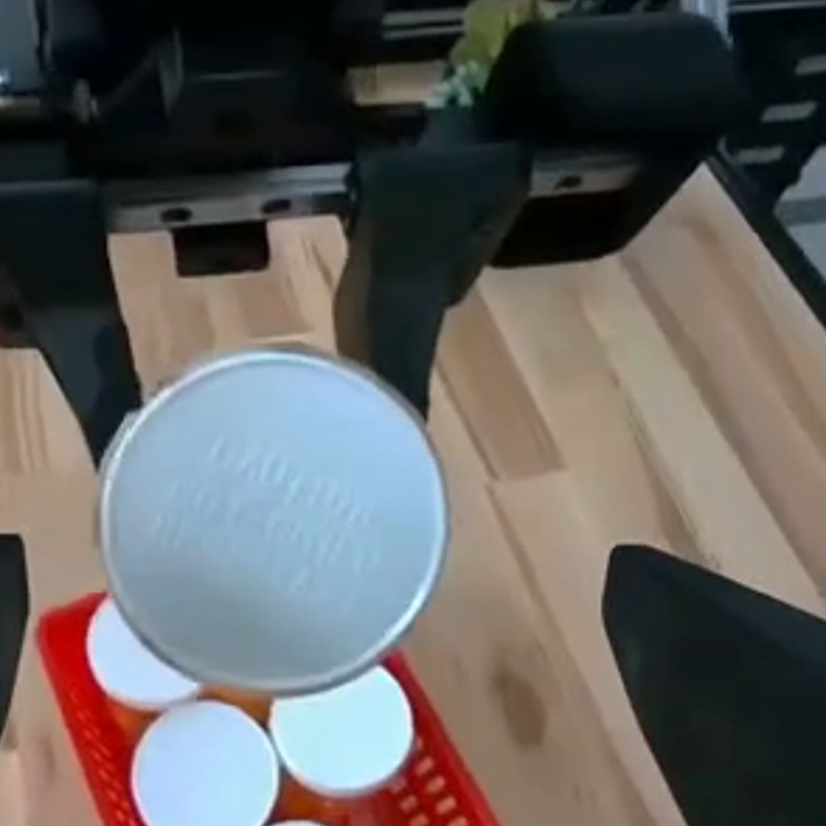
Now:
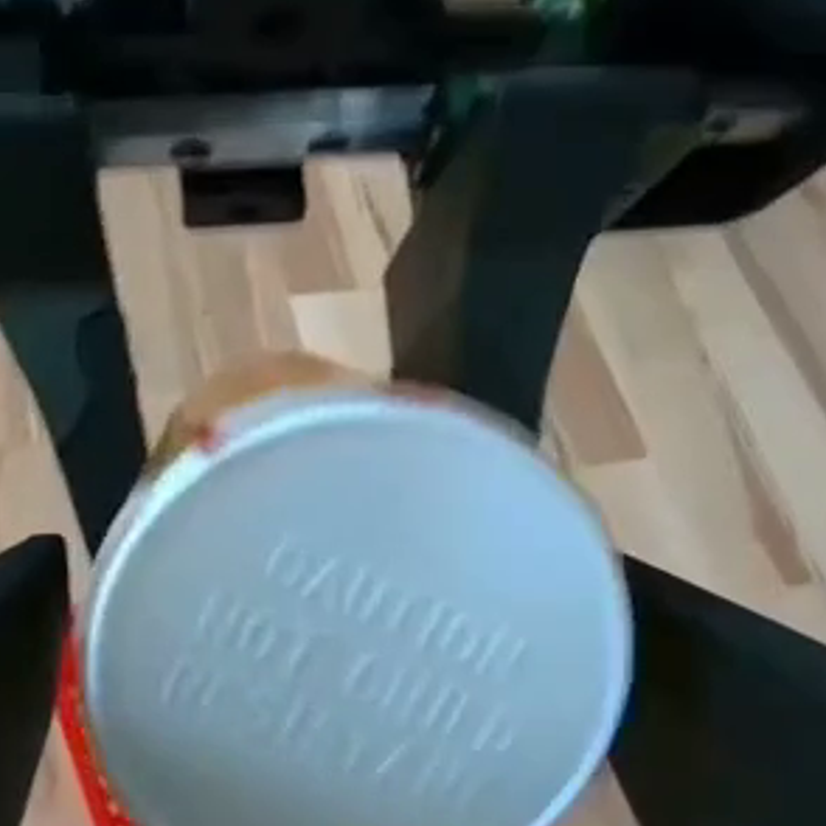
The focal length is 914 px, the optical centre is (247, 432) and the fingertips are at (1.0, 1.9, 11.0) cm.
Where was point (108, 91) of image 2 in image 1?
[116, 175]
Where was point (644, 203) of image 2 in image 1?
[510, 242]
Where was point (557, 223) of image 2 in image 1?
[433, 254]
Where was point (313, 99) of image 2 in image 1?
[262, 176]
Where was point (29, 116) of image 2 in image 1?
[62, 190]
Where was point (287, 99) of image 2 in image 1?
[244, 177]
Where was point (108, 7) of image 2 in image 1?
[113, 118]
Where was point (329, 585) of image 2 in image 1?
[251, 467]
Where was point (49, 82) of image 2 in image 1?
[73, 170]
